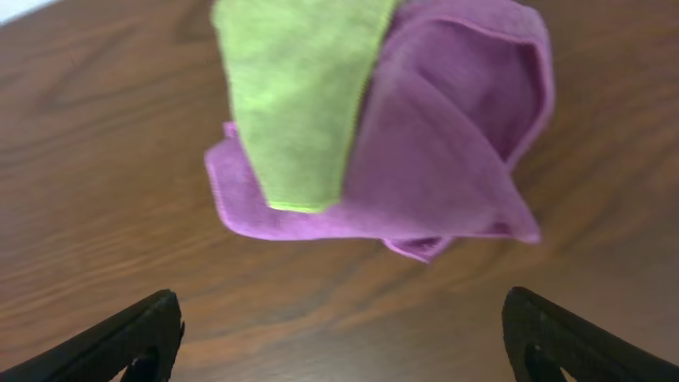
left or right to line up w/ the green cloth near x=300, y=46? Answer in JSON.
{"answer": "left"}
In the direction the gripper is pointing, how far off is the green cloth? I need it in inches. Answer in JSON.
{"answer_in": 6.7}
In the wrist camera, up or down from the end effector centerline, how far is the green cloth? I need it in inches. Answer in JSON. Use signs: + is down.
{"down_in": -2.5}
